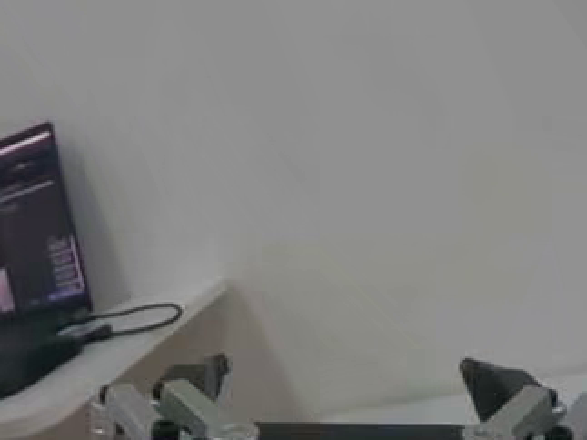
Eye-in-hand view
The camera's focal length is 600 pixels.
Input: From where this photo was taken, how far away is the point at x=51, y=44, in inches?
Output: Estimated at 31.6 inches.
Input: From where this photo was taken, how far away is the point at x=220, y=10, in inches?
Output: Estimated at 28.5 inches.
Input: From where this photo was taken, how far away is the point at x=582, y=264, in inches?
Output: Estimated at 25.0 inches.
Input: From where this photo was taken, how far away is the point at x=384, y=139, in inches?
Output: Estimated at 26.9 inches.
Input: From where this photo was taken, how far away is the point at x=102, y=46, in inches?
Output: Estimated at 30.7 inches.
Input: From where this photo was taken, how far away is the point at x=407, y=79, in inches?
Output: Estimated at 26.2 inches.
